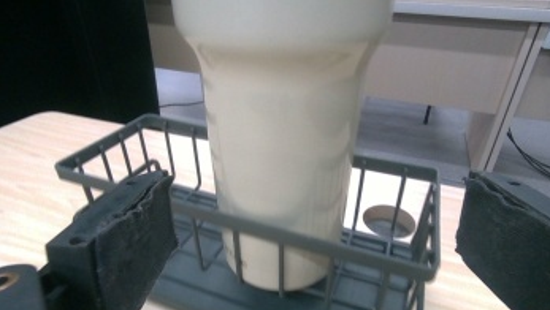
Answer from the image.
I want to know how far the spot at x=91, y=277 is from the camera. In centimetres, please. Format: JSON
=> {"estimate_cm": 6.5}
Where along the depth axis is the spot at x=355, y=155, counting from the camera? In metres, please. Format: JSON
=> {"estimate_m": 0.233}
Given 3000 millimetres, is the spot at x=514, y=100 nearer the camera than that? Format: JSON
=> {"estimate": true}
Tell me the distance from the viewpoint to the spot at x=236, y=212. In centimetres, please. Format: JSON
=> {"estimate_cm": 18.3}
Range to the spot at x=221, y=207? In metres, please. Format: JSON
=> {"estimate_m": 0.196}
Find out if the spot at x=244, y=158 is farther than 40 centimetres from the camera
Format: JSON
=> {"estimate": false}
